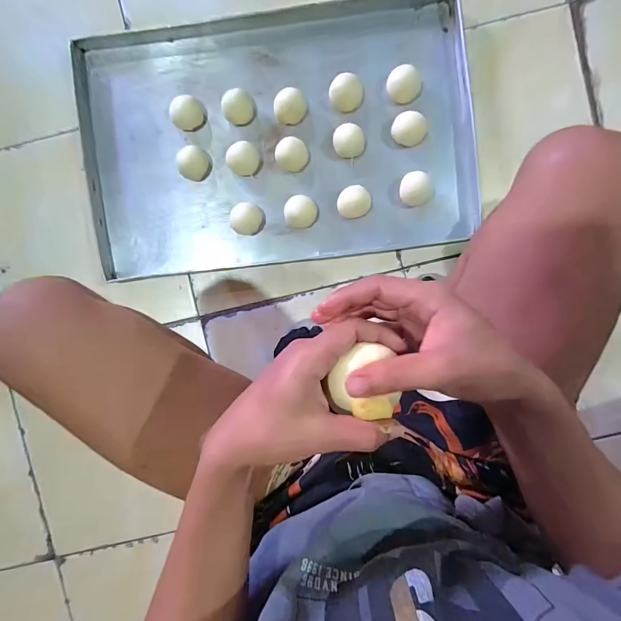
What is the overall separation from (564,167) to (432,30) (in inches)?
22.75

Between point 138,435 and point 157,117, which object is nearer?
point 138,435

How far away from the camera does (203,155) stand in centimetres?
64.3

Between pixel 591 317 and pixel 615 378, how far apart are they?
1.815 ft

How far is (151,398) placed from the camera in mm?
325

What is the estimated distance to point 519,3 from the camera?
641 mm

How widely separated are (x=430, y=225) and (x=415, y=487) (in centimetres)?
46.4

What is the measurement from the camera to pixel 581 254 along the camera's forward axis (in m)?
0.260

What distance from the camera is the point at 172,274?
680mm

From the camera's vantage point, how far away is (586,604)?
21.9 cm

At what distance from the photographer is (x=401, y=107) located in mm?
662

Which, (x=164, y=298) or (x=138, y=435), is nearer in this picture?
(x=138, y=435)

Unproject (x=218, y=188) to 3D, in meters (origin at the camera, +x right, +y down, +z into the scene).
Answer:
(-0.180, -0.239, 0.681)

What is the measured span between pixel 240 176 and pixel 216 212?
8.4cm

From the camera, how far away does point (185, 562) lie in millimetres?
243

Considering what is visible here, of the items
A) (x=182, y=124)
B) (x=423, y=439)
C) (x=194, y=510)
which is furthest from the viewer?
(x=182, y=124)

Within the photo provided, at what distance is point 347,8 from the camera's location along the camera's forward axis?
0.667 meters

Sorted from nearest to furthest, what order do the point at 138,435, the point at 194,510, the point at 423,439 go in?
the point at 194,510
the point at 138,435
the point at 423,439

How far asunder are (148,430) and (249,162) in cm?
50.1

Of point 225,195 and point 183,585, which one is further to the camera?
point 225,195

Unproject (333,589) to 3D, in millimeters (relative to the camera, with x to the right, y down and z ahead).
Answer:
(18, 222, 278)

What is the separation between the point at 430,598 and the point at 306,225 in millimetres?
561

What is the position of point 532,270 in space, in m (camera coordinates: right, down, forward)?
(0.176, -0.032, 0.276)
